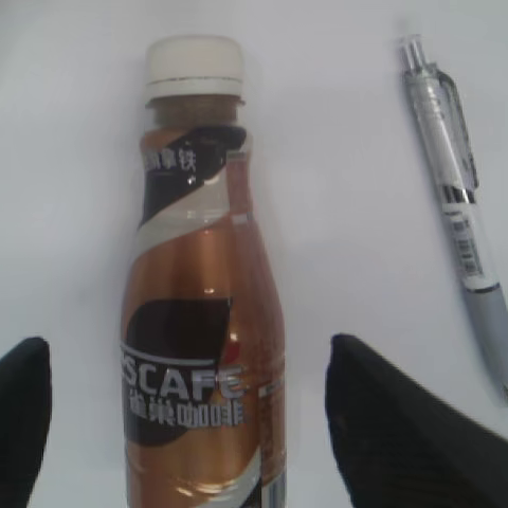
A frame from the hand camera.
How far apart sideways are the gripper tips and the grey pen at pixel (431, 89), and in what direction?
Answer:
8.6cm right
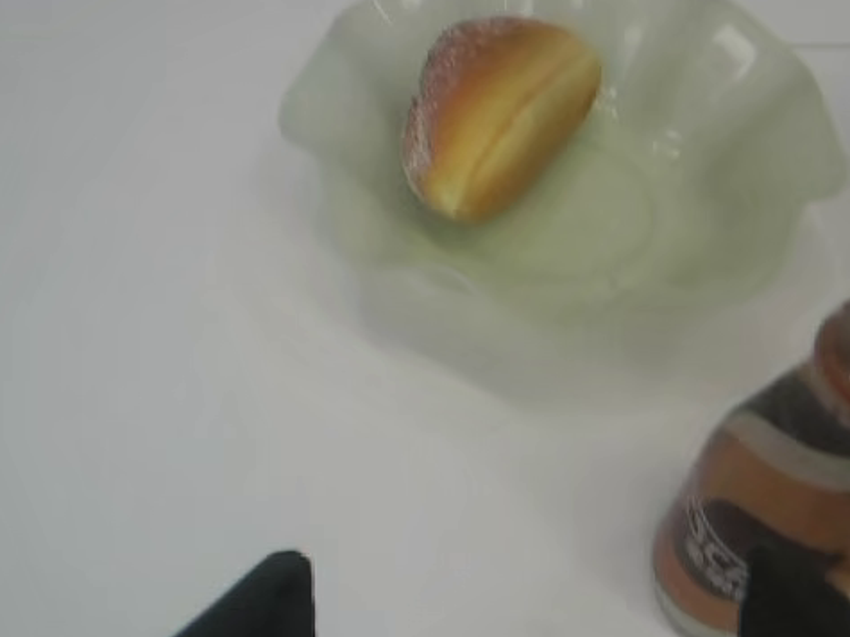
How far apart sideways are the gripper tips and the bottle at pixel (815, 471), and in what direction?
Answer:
6.7cm right
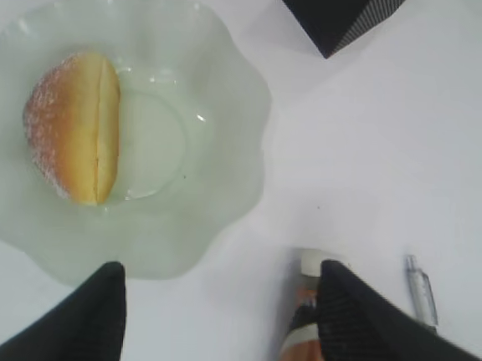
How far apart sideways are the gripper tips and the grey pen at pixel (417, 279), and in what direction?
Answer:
15.9cm right
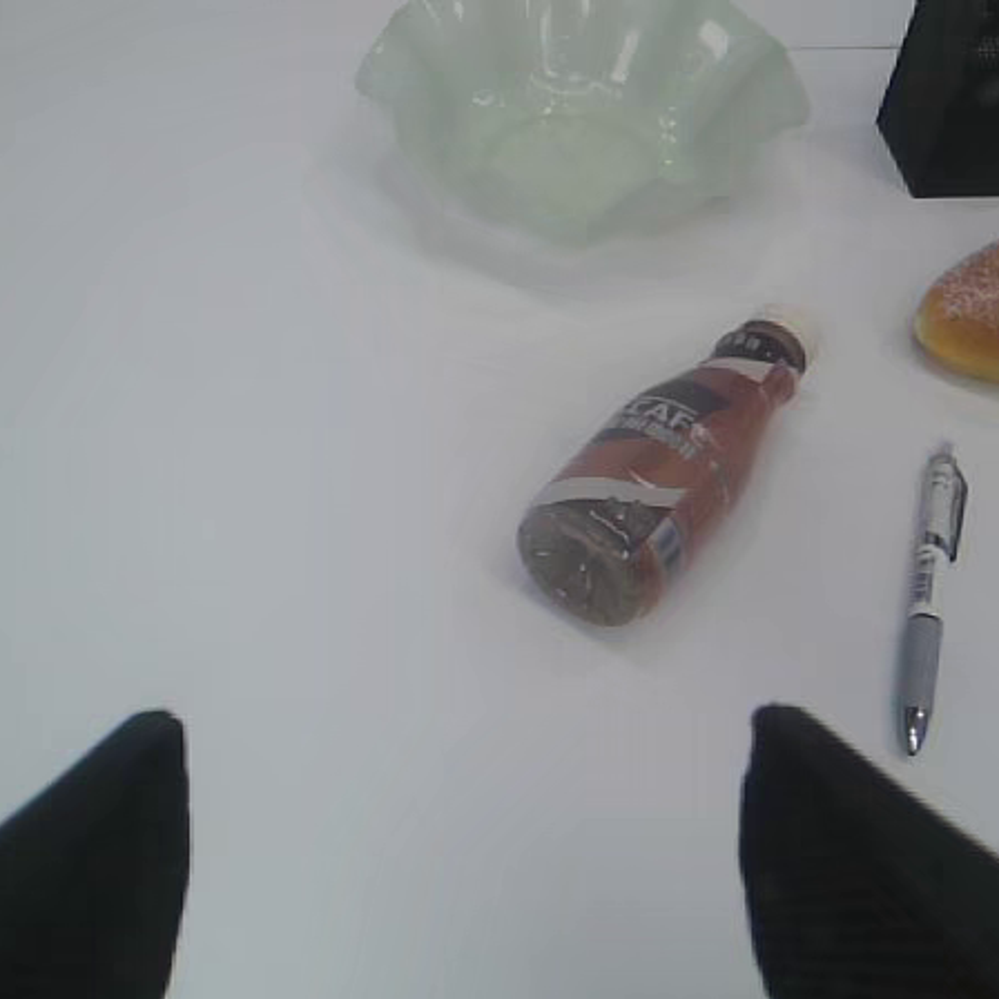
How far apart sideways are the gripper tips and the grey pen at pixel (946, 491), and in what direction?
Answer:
19.6cm right
